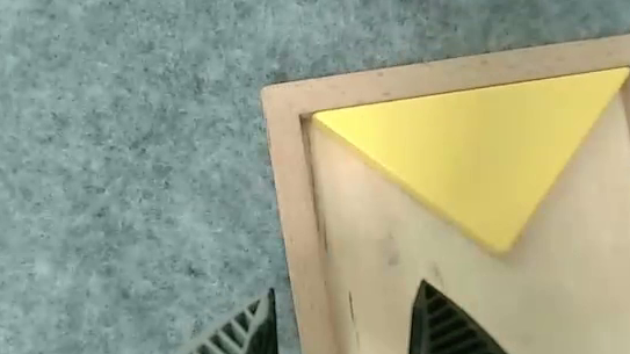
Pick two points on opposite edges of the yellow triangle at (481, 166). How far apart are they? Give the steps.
Actual size ≈ 4.8 cm
Edges: (471, 90), (494, 251)
Apparent size = √((494 - 471)² + (251 - 90)²) = 163 px
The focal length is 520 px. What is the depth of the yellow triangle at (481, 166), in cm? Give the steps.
Depth = focal length · actual size / apparent size = 520 · 4.8 / 163 = 15.3 cm
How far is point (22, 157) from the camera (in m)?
0.158
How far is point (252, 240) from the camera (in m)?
0.159
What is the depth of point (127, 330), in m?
0.157
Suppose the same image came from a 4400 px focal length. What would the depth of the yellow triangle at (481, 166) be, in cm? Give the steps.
Depth = focal length · actual size / apparent size = 4400 · 4.8 / 163 = 129.6 cm
